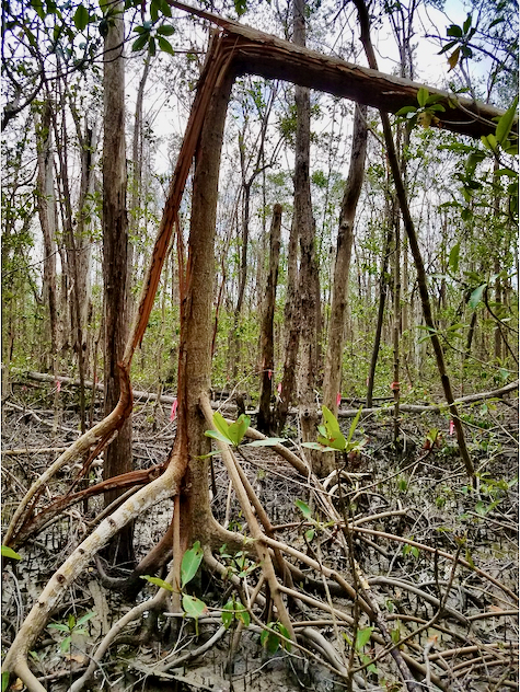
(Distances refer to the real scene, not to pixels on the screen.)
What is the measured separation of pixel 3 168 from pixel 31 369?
11.2ft

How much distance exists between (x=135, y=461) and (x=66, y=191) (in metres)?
2.67

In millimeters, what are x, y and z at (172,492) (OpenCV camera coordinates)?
(-400, 668, 2180)

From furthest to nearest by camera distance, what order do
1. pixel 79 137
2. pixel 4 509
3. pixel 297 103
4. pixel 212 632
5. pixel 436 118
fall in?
pixel 297 103, pixel 79 137, pixel 4 509, pixel 212 632, pixel 436 118

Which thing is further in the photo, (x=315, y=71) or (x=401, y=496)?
(x=401, y=496)

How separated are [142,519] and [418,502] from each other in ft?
7.92

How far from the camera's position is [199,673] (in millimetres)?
2113

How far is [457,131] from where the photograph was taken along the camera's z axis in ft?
7.32

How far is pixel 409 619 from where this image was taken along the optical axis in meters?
2.01

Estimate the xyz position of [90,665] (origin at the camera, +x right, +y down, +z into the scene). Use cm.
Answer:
(-69, 130, 194)

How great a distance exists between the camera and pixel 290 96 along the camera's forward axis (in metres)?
8.64

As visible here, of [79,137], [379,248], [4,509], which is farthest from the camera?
[379,248]

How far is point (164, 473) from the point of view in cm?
220

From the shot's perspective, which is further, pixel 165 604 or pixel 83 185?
pixel 83 185

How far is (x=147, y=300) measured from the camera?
7.42ft

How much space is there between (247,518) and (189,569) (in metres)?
0.45

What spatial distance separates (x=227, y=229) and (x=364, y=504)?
3661 millimetres

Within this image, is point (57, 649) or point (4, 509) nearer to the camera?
point (57, 649)

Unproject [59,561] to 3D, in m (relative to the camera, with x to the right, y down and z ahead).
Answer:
(-1.25, 1.34, 2.96)

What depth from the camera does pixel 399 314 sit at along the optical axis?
17.3 ft

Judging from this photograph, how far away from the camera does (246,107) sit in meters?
7.66

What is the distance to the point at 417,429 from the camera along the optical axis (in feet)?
21.0

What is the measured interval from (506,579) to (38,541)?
10.3ft
